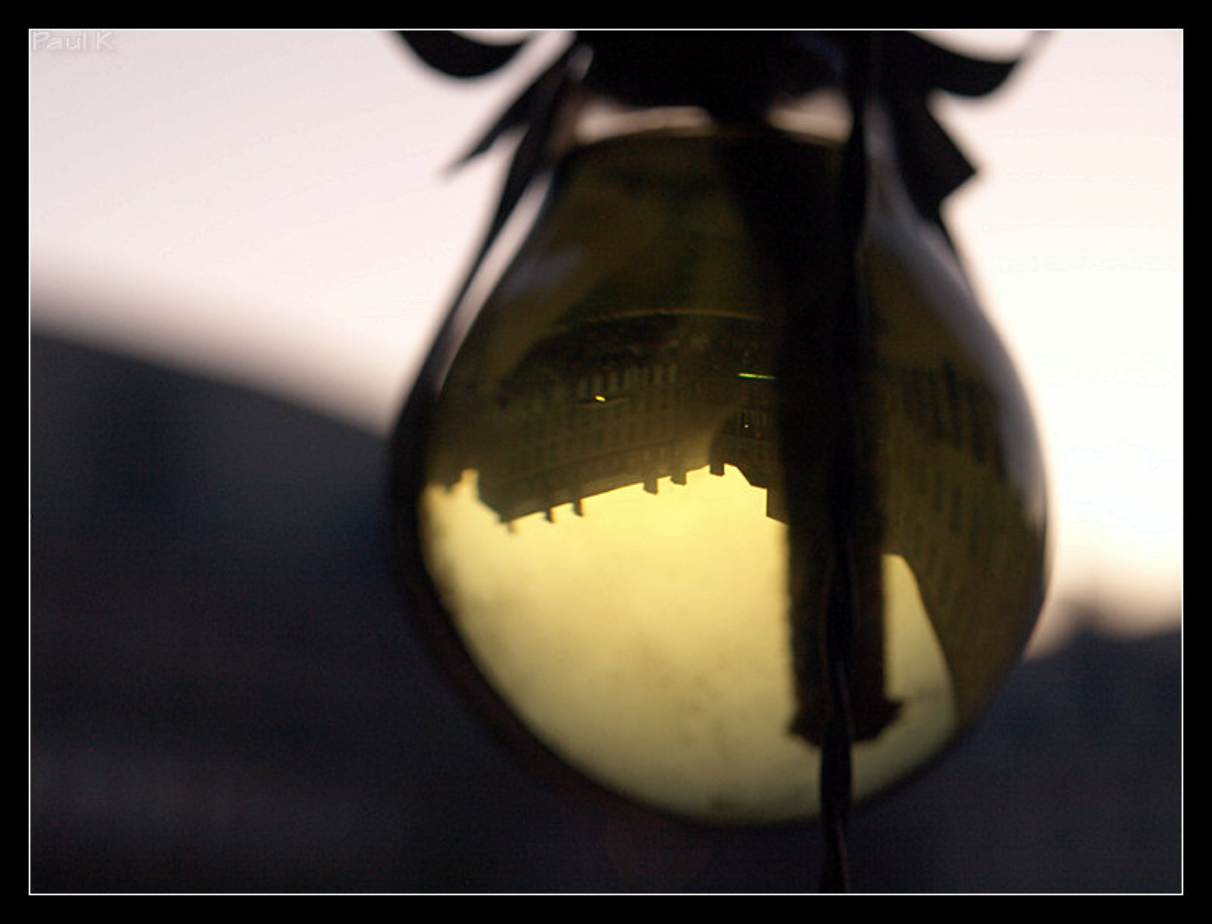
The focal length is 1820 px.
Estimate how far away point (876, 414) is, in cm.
19.8
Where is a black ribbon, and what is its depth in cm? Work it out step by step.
Pixel: (746, 99)
Edges: (709, 32), (843, 886)
Apparent span = √((843 - 709)² + (886 - 32)²) = 864 px
Actual span ≈ 10.4 cm
Distance = focal length × actual span / apparent span = 1820 × 10.4 / 864 = 21.9 cm
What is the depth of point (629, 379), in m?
0.195
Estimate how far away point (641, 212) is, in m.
0.205
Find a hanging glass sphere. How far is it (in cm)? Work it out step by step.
Pixel: (721, 480)
Edges: (685, 129), (758, 820)
Apparent span = √((758 - 685)² + (820 - 129)²) = 695 px
Actual span ≈ 7.7 cm
Distance = focal length × actual span / apparent span = 1820 × 7.7 / 695 = 20.2 cm
